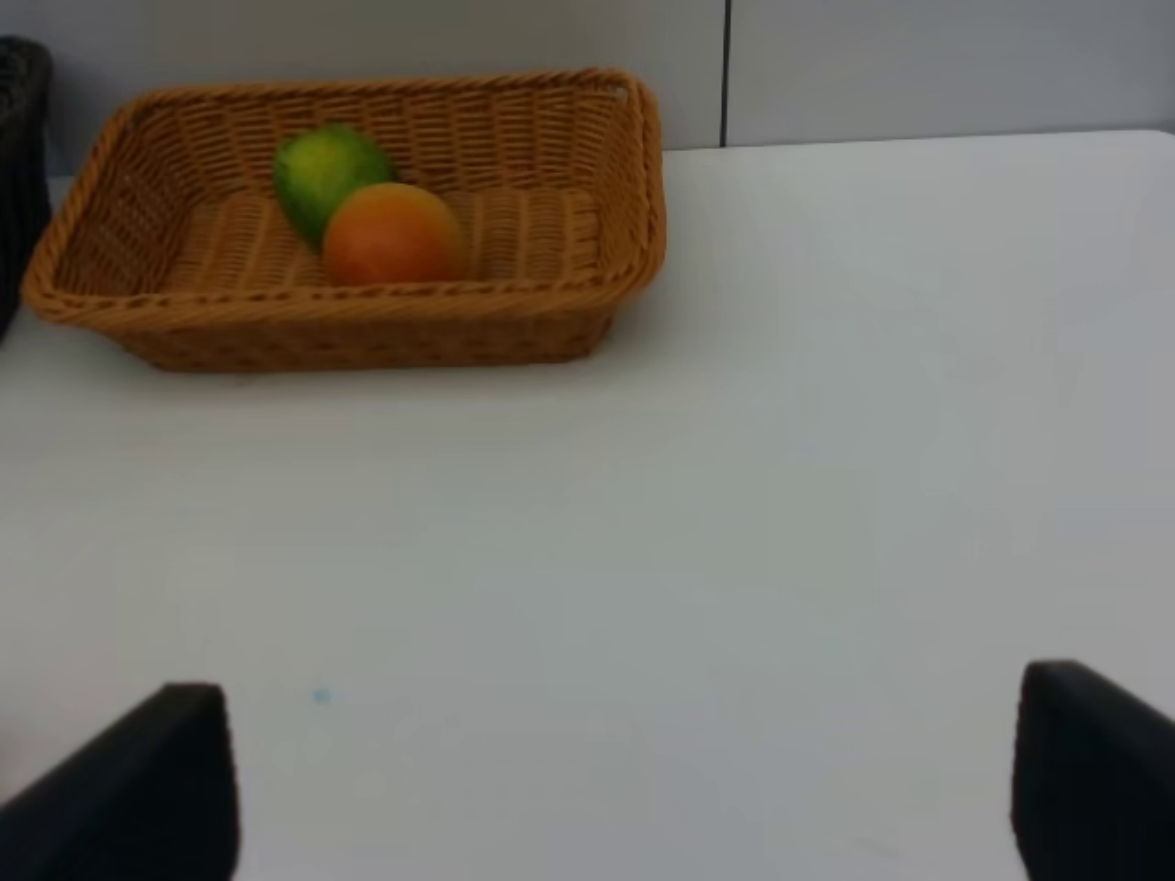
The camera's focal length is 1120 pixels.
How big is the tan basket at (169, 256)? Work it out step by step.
Physical size ≈ 29.3 cm
Edge pixels: (42, 239), (664, 211)
Apparent size = √((664 - 42)² + (239 - 211)²) = 623 px
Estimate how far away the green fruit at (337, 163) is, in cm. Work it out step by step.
Physical size ≈ 5.6 cm
Edge pixels: (284, 211), (366, 138)
Apparent size = √((366 - 284)² + (211 - 138)²) = 110 px
Distance from the camera = focal length × physical size / apparent size = 1120 × 5.6 / 110 = 57.0 cm
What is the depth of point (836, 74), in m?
0.639
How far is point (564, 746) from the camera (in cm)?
41.2
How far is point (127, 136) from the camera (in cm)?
60.1
